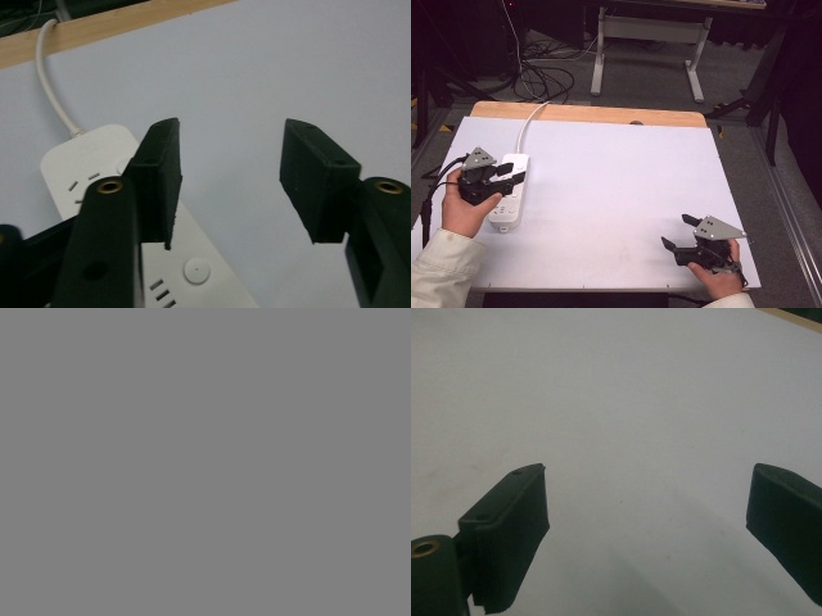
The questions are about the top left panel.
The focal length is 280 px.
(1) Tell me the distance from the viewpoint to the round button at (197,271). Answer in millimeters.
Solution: 155 mm.
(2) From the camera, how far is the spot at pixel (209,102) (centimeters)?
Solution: 28.6 cm.
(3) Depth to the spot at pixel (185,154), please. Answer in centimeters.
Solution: 24.5 cm.
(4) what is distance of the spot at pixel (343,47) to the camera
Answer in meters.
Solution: 0.362 m.
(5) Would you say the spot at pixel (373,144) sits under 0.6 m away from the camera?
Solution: Yes.
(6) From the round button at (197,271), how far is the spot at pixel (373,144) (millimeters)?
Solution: 210 mm.
